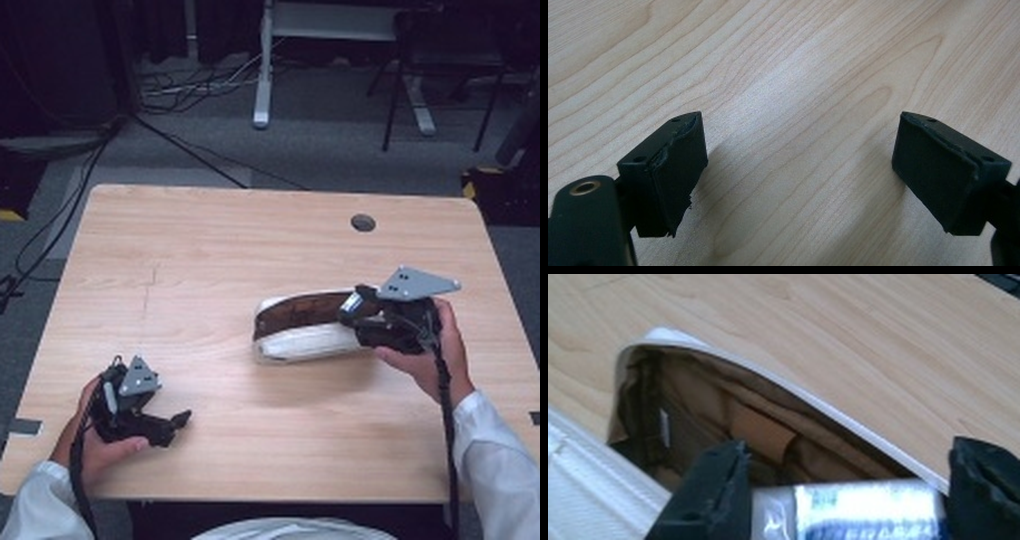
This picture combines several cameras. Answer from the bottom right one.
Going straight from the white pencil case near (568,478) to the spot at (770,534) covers 74 mm.
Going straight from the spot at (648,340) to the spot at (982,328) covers 304 mm.
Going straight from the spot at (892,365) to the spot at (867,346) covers 27 mm.
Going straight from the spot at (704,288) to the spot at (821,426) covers 272 mm.
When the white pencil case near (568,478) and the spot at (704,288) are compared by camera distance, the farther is the spot at (704,288).
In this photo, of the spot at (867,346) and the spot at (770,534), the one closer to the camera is the spot at (770,534).
